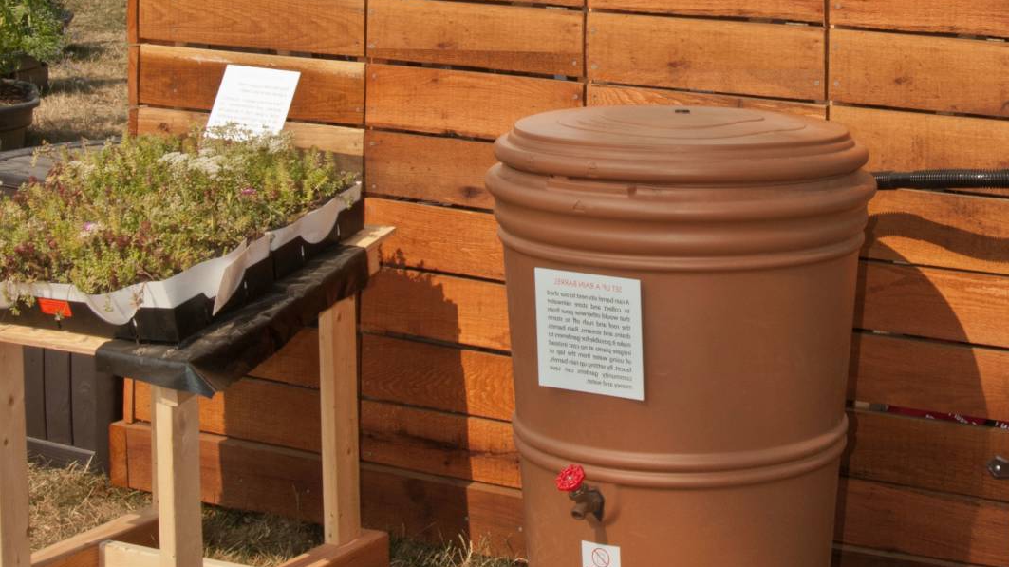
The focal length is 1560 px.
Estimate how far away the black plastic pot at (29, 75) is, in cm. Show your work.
Edges: (15, 66), (49, 85)
Actual size ≈ 27.1 cm
Size in pixels = √((49 - 15)² + (85 - 66)²) = 39 px
Depth = focal length · actual size / size in pixels = 1560 · 27.1 / 39 = 1084.0 cm
